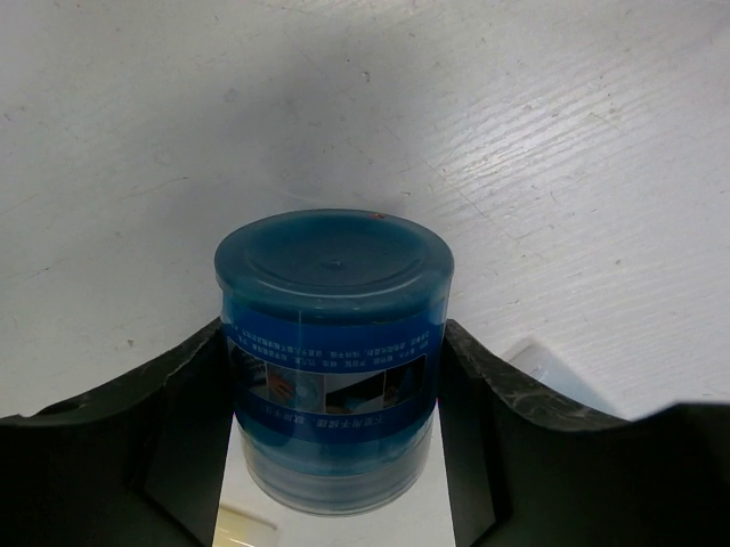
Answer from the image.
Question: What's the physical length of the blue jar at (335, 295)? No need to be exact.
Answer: About 9 cm

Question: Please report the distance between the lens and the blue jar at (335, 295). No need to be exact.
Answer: About 10 cm

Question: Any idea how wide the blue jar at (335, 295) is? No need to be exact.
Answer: About 5 cm

